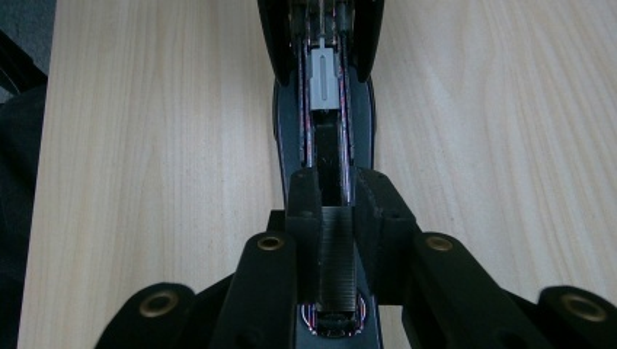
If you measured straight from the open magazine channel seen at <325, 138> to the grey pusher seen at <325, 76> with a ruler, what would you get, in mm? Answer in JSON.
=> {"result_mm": 31}
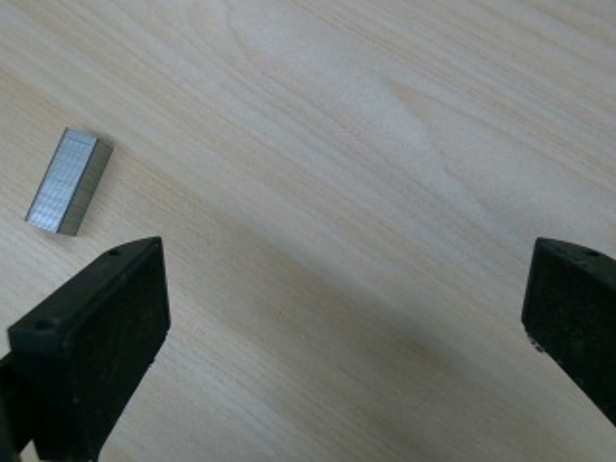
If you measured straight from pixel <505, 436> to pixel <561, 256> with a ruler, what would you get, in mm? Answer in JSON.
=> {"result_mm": 74}
